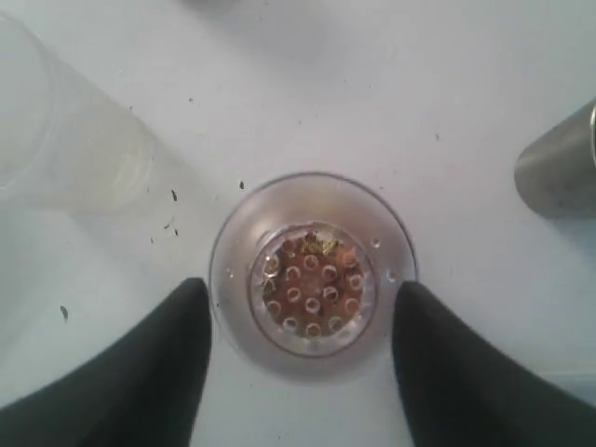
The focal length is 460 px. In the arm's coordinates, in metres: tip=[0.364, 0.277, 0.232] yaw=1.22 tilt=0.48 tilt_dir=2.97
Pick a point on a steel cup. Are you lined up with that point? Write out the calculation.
Steel cup: pixel (558, 168)
Where the gripper would land: (319, 283)
Error right in the image: about 0.141 m
Error up in the image: about 0.075 m
Image right, in the arm's axes = (cos(yaw), sin(yaw)) = (cos(1.22), sin(1.22)) = (0.344, 0.939)
Image up, in the arm's axes = (-sin(yaw), cos(yaw)) = (-0.939, 0.344)
Move = error right * image right + error up * image up = 0.141 * (0.344, 0.939) + 0.075 * (-0.939, 0.344) = (-0.022, 0.158) m
Target = tip + move = (0.364, 0.277) + (-0.022, 0.158) = (0.342, 0.435) m
Distance to move = sqrt((-0.022)^2 + 0.158^2) = 0.160 m
Lined up (within 0.02 m)? 0.160 >= 0.02, so no
